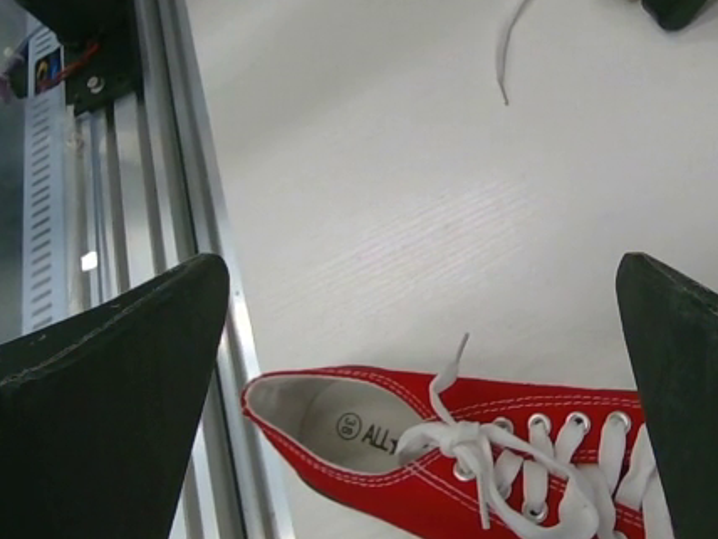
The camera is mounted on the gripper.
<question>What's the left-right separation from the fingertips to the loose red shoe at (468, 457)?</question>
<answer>Around 0.016 meters to the right.</answer>
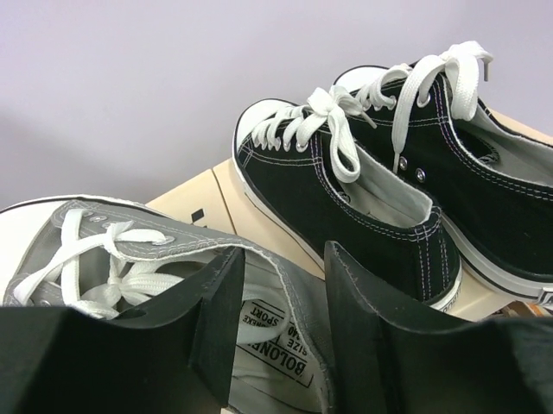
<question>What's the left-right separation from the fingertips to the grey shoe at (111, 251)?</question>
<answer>Around 0.082 meters to the left.</answer>
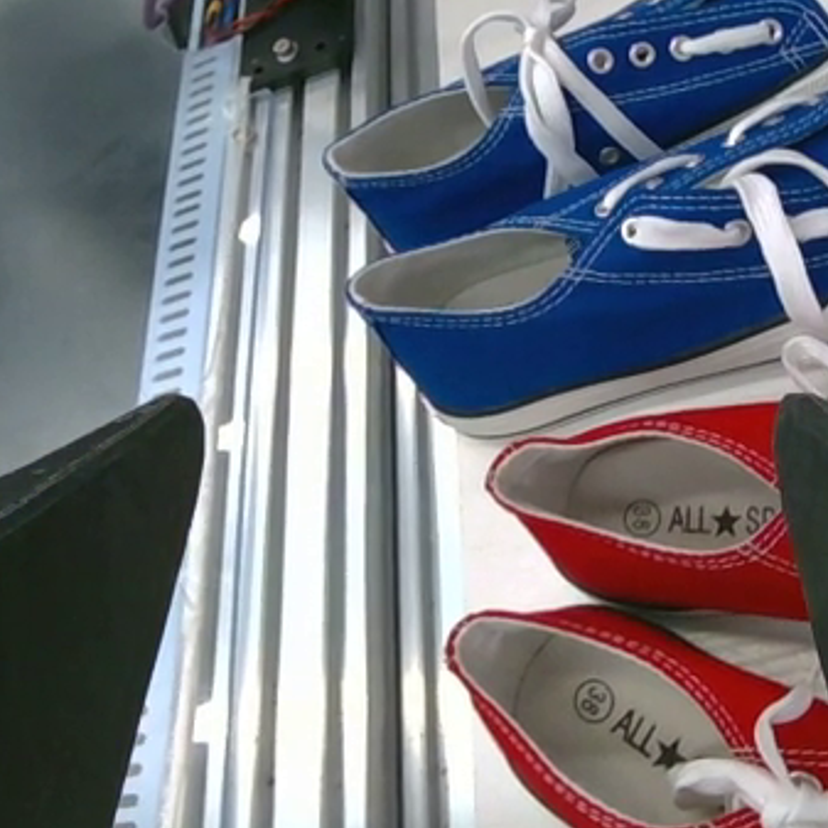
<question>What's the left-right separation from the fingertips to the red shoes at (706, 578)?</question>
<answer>Around 0.059 meters to the right.</answer>
